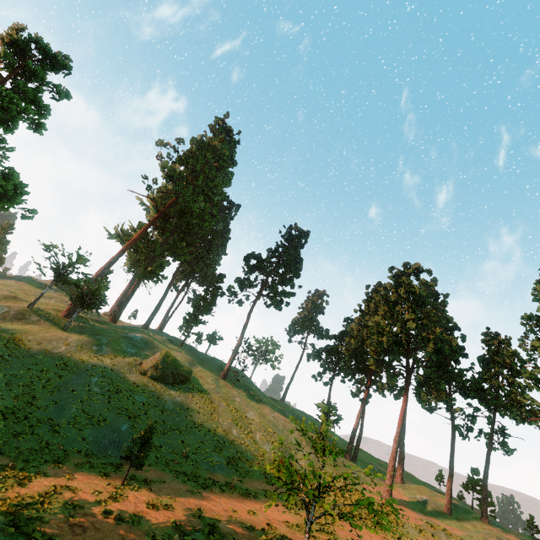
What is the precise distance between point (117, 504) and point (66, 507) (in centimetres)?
246

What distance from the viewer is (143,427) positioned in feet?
79.5

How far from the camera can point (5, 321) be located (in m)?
31.0

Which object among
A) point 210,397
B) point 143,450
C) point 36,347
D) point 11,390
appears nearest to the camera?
point 143,450

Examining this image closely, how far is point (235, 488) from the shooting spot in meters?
21.5

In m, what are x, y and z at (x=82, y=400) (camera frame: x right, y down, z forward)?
(-16.44, 11.41, 23.64)

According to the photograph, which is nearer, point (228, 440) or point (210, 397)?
point (228, 440)

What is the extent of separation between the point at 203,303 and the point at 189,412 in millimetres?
24984

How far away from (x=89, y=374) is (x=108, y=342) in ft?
27.6

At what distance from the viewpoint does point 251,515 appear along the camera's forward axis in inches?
715

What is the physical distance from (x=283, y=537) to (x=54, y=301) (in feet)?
169

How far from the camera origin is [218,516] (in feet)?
54.5

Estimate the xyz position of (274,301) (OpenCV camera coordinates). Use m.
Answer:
(0.98, 6.68, 56.97)

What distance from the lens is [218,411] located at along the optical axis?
32.5 metres

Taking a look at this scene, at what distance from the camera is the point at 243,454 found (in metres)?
27.8

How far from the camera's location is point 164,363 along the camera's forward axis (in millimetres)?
32562

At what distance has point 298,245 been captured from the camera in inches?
2397

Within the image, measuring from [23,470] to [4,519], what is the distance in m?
7.27

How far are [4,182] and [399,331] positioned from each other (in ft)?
127

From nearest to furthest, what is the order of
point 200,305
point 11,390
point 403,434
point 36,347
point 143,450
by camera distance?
1. point 143,450
2. point 11,390
3. point 36,347
4. point 403,434
5. point 200,305

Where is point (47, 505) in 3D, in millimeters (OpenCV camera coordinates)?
(-10563, 11205, 12828)

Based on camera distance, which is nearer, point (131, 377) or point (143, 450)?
point (143, 450)

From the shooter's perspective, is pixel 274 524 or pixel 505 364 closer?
pixel 274 524
